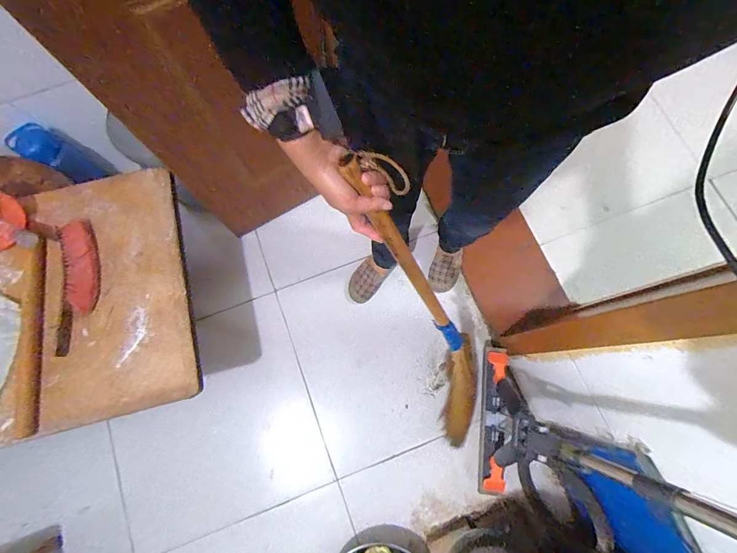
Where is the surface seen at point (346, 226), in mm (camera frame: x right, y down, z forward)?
(-75, -172, 1246)

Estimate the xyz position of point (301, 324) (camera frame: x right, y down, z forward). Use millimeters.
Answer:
(-218, 155, 1174)

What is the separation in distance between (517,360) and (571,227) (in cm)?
61.6

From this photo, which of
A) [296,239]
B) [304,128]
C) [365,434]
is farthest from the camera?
[296,239]

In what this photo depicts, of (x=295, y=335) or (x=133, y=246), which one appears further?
(x=295, y=335)

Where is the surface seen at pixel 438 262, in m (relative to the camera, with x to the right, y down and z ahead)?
(0.230, -0.045, 1.180)

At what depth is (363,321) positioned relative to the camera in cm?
119.2

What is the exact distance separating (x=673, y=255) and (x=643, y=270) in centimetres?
9.4

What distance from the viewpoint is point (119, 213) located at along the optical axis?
95.4 cm

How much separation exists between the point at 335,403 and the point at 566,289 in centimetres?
88.0

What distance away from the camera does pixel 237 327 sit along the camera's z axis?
121.0 centimetres

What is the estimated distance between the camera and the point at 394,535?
1029 mm

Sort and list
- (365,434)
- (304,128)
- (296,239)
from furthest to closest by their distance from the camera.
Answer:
(296,239), (365,434), (304,128)

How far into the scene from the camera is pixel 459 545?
99.9 centimetres

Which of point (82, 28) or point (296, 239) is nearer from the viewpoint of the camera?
point (82, 28)

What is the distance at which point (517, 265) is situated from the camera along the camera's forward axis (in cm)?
131.5

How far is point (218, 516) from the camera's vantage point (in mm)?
1022

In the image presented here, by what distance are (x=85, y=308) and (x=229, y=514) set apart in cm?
68.3

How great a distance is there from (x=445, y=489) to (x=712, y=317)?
887 millimetres

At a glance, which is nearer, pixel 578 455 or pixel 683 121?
pixel 578 455

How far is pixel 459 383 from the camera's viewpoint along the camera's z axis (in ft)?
2.93

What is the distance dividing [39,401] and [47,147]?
0.65 metres

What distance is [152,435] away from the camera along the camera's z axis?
3.359 ft
